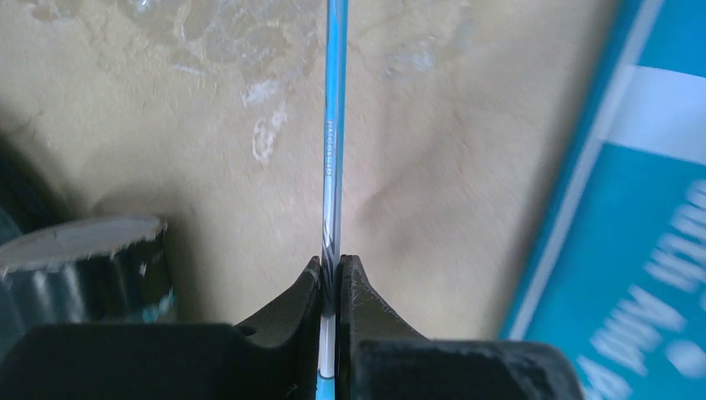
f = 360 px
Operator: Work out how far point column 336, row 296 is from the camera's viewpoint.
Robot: 10.8 cm
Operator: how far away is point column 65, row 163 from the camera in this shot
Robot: 20.7 cm
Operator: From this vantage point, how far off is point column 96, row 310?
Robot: 16.0 cm
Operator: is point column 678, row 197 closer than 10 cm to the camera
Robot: No
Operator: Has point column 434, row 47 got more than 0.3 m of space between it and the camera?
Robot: No
